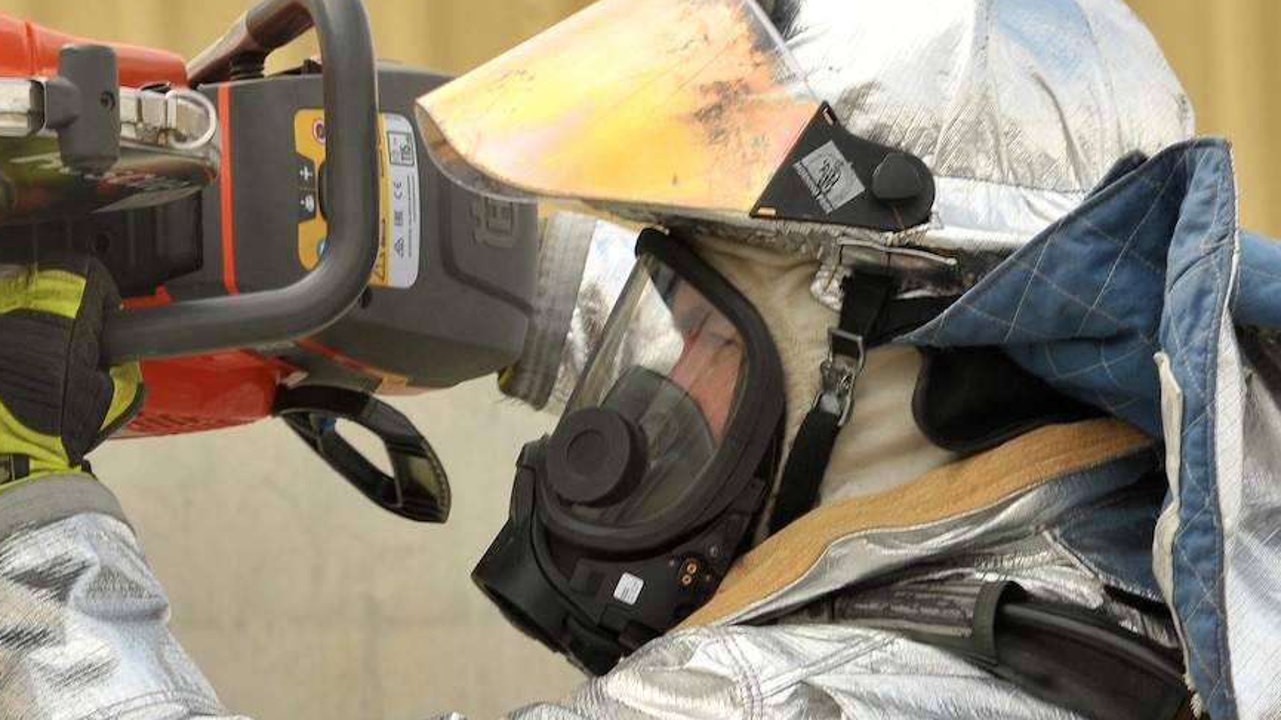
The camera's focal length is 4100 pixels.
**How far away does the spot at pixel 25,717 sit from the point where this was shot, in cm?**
187.5

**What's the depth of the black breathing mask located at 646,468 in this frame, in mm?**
1994

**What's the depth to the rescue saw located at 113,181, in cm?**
186.4

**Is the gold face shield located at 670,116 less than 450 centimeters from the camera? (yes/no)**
yes

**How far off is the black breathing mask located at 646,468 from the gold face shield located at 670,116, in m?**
0.170

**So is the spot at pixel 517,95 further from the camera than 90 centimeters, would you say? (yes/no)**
yes

